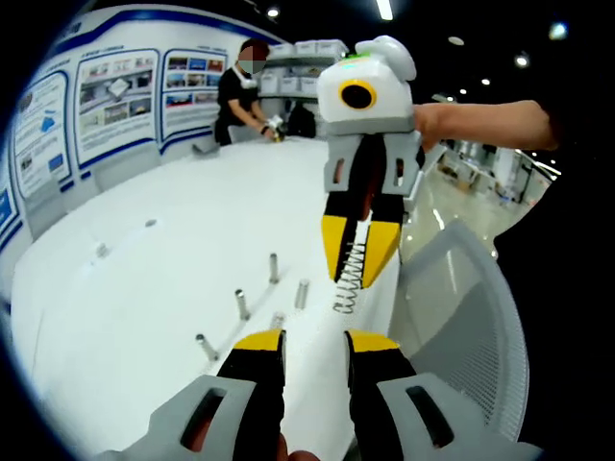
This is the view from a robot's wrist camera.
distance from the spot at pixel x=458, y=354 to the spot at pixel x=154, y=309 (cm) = 45.0
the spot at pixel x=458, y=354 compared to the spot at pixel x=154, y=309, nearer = spot at pixel x=458, y=354
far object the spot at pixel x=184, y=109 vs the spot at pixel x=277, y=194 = spot at pixel x=184, y=109
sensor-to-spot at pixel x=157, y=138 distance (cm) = 153.3
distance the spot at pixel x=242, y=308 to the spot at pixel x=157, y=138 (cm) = 230.3
